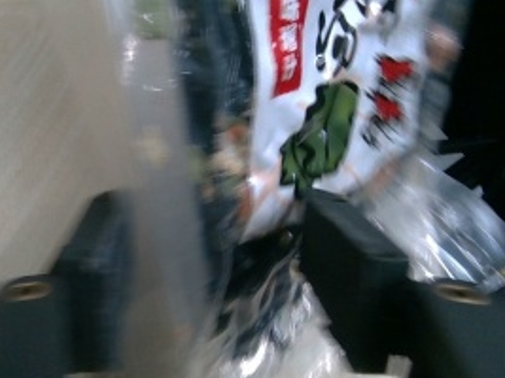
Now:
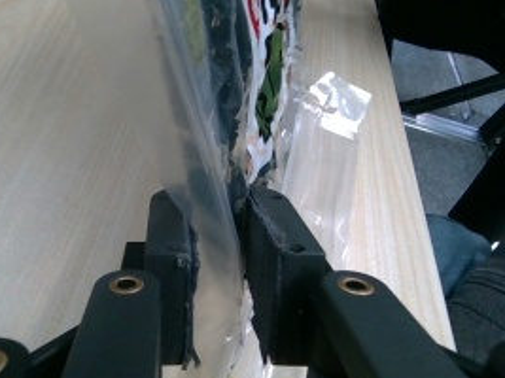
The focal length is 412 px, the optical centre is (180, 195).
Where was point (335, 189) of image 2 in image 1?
hidden
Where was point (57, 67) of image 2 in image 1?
[89, 60]
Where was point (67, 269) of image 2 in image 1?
hidden
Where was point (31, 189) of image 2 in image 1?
[56, 200]
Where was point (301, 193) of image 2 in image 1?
hidden
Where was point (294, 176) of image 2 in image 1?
hidden
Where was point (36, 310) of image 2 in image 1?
hidden
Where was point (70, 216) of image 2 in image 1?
hidden
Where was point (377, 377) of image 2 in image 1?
on the gripper
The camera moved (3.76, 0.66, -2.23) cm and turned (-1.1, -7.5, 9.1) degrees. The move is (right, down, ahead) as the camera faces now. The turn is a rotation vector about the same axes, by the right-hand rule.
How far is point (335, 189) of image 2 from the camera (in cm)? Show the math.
Match in image 1: hidden, so can't triangulate
Depth ≈ 19.8 cm
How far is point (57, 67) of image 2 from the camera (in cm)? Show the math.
Match in image 1: (89, 60)
Lens distortion: small
Without the rotation = (89, 60) rotated by (1.1, 7.5, -9.1) degrees = (123, 66)
Parallax in x = 123 - 57 = 66 px
Pixels from centre = 123 - 180 = -57 px
Depth = (focal length × move right - pixels from centre × move ahead) / parallax = (412 × 3.76 - (-57) × (-2.23)) / 66 = (1549.12 - 127.11) / 66 = 1422.01 / 66 = 21.5 cm
